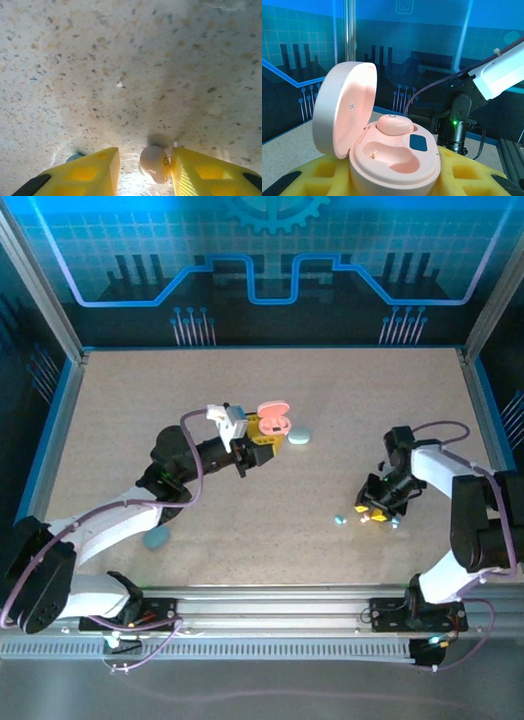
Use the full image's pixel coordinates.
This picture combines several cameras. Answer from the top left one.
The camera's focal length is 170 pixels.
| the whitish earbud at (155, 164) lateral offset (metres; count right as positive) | +0.005 |
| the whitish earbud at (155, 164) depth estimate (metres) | 0.085 |
